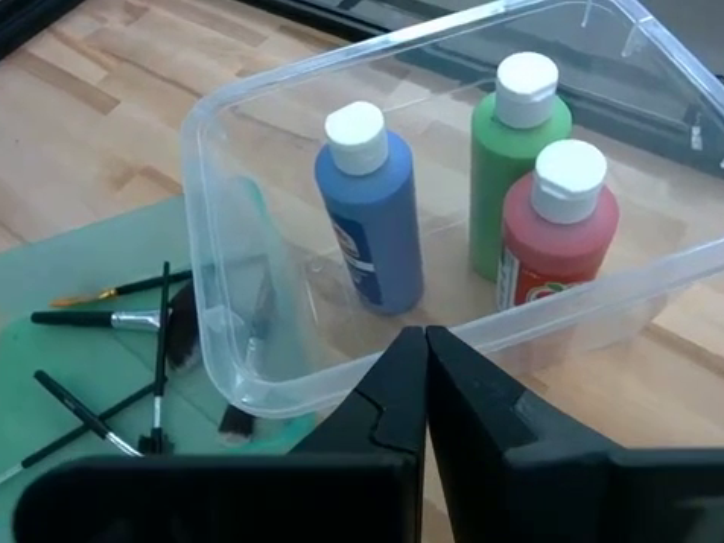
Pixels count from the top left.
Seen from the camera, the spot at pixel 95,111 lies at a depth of 52.9 cm.
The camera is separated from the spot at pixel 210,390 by 35.1 cm.
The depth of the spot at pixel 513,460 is 5.8 cm.
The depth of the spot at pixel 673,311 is 32.3 cm.
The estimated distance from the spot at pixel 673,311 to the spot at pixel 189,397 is 33.6 cm.
